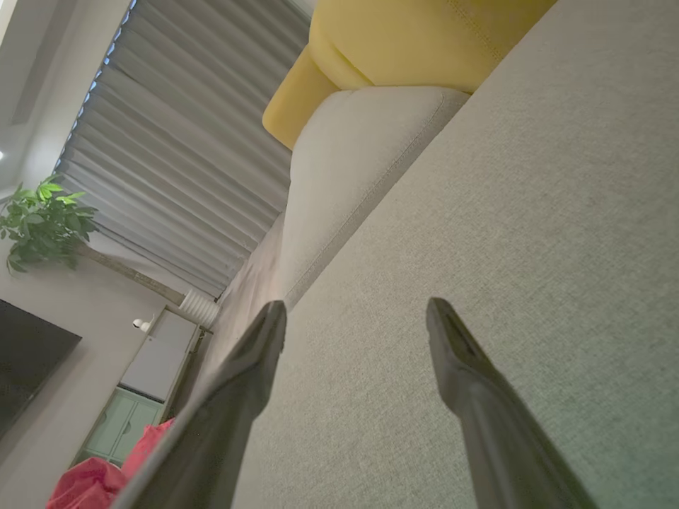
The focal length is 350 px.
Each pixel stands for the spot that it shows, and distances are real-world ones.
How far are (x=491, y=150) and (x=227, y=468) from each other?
0.295m

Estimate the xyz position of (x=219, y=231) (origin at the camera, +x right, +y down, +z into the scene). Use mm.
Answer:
(-1363, -254, 4052)

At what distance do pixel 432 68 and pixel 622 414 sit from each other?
729mm

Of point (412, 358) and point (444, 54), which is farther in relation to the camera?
point (444, 54)

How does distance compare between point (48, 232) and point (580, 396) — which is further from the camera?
point (48, 232)

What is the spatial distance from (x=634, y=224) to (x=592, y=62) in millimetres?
159

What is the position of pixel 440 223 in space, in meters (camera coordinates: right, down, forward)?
(0.082, -0.025, 0.283)

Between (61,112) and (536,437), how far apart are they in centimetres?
456.5

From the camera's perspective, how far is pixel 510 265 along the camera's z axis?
0.199 metres

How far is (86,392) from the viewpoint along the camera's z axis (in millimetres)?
2468

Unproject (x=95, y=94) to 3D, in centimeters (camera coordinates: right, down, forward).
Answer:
(-233.4, -152.9, 346.6)

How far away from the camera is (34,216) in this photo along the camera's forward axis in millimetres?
2901

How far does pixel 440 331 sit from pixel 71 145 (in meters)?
4.592

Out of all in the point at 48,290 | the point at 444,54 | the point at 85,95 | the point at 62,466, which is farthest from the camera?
the point at 85,95

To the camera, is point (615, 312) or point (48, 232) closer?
point (615, 312)

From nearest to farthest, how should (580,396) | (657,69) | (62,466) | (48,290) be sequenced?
(580,396)
(657,69)
(62,466)
(48,290)

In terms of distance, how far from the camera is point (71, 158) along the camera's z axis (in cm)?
366.0

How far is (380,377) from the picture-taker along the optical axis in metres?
0.233

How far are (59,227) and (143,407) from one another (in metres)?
1.915

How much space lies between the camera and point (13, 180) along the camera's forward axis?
3.658 m

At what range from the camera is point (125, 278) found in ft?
11.796

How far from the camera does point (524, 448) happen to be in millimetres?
57

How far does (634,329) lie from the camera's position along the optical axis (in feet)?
0.433
